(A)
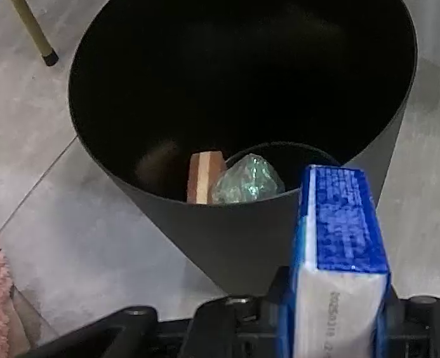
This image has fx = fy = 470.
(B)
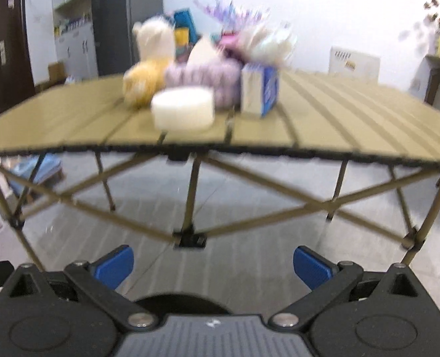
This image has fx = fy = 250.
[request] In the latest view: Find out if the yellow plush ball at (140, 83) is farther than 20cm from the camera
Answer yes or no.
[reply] yes
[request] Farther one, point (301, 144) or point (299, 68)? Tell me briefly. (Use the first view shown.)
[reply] It's point (301, 144).
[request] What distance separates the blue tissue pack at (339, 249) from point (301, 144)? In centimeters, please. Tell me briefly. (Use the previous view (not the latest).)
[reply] Close to 44.5cm.
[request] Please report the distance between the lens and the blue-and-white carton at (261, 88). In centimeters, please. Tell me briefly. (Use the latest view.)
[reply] Maybe 24.6cm.
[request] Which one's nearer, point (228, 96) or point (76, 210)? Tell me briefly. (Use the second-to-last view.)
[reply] Point (228, 96) is nearer.
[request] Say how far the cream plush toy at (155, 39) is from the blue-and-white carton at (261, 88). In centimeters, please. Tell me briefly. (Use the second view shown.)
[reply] About 17.2cm apart.
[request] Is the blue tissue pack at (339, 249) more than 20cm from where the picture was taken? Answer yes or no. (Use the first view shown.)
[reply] no
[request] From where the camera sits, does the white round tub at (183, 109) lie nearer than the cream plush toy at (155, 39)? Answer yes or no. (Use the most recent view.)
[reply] yes
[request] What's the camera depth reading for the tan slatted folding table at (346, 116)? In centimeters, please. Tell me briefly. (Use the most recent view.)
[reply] 28.5cm or so.
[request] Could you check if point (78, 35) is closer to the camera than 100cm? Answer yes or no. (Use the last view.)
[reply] no
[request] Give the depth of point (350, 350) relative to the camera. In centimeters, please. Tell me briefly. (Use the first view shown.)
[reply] Estimated at 10.5cm.
